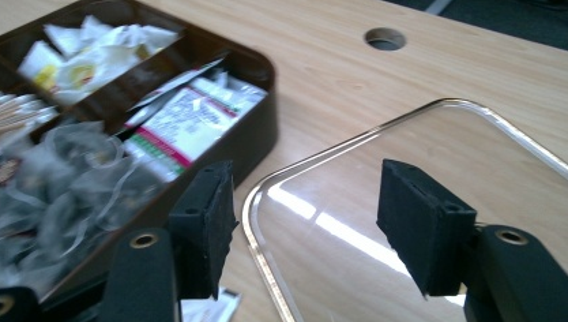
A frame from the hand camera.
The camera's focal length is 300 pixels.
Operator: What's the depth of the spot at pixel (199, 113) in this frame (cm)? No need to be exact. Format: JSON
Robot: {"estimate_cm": 22}
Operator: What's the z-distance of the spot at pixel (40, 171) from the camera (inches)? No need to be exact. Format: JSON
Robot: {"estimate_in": 7}
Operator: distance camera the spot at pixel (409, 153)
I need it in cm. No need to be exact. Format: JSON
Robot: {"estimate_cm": 26}
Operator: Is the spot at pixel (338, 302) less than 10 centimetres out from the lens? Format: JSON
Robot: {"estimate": false}
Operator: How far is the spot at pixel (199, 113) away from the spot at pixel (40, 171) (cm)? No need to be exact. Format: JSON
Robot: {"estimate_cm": 11}
